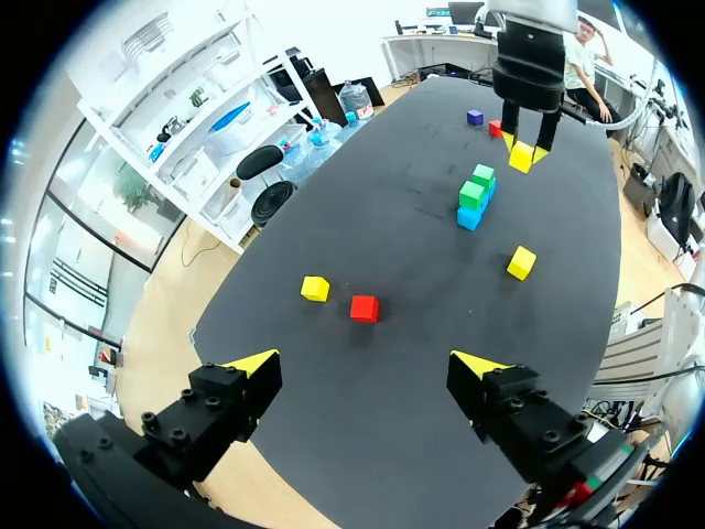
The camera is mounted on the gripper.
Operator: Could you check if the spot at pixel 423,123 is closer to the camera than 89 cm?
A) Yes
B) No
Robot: A)
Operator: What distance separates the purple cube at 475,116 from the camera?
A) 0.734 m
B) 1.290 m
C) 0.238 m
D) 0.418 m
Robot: D)
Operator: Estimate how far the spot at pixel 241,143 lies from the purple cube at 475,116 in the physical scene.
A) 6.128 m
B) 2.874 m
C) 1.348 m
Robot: C)
